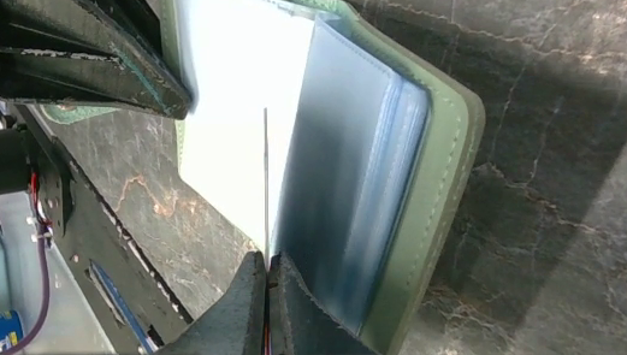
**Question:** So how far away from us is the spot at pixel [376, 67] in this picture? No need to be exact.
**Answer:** 11 cm.

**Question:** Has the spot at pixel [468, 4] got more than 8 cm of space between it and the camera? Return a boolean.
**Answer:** True

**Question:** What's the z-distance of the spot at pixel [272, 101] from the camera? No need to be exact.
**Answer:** 15 cm.

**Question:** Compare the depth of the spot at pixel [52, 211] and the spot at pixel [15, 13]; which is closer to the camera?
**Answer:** The spot at pixel [15, 13].

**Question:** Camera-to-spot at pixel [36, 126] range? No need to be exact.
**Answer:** 48 cm.

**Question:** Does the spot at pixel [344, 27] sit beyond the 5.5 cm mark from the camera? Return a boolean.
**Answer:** True

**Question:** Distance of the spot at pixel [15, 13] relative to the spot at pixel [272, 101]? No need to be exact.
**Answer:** 11 cm.

